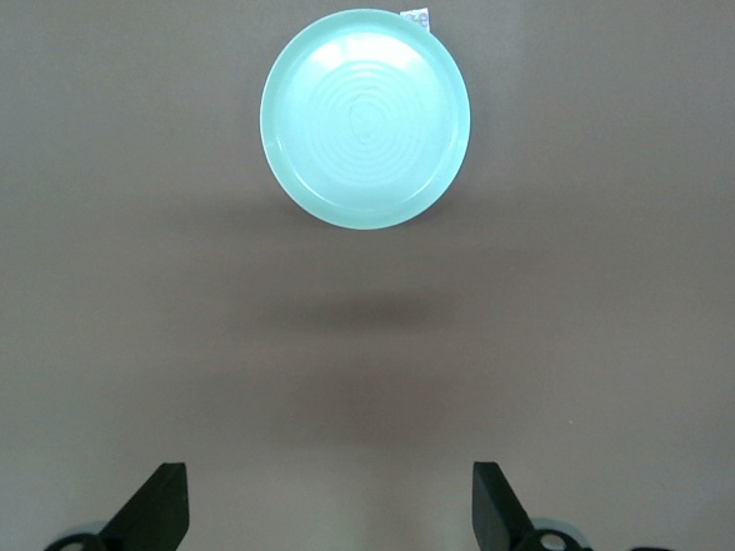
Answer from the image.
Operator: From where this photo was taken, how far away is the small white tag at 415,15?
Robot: about 41.5 centimeters
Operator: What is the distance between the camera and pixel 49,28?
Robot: about 41.6 centimeters
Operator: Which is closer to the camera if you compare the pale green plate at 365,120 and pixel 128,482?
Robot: the pale green plate at 365,120
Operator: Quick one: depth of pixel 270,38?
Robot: about 42.0 centimeters
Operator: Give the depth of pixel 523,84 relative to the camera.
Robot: about 43.1 centimeters
